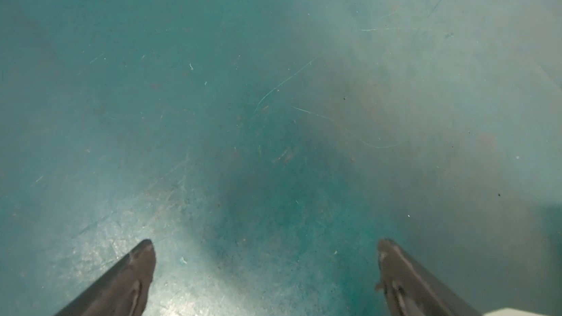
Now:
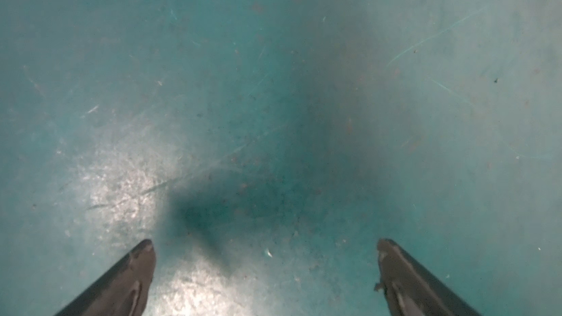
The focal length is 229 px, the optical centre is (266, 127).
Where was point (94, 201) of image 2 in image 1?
[42, 246]
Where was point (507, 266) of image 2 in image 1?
[385, 234]
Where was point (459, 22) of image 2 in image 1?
[308, 64]
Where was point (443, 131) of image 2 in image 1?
[310, 141]
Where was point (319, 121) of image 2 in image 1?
[211, 153]
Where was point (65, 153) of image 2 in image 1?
[19, 214]
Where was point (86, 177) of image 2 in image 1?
[36, 229]
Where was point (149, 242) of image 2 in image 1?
on the gripper
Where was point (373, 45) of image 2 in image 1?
[245, 93]
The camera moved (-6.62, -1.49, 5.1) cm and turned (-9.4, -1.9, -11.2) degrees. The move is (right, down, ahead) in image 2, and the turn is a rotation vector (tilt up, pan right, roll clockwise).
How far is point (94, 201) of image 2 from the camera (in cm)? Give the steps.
Match in image 1: (42, 246)
Lens distortion: small, but non-square pixels can throw off triangulation
Depth ≈ 10.6 cm
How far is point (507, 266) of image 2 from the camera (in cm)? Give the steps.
Match in image 1: (385, 234)
Lens distortion: small, but non-square pixels can throw off triangulation
Depth ≈ 14.7 cm
